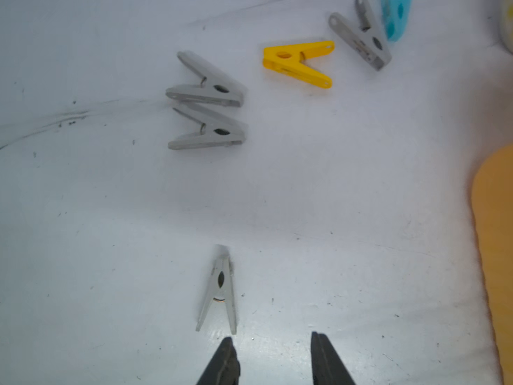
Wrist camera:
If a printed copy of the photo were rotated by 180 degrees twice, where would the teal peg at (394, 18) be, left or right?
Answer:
Right.
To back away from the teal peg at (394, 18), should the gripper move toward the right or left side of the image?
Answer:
Left.
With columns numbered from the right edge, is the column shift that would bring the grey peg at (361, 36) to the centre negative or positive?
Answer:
Positive.
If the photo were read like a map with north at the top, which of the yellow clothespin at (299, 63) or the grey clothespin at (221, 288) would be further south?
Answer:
The grey clothespin.
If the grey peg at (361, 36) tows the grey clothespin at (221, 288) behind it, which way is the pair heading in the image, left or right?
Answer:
Right.
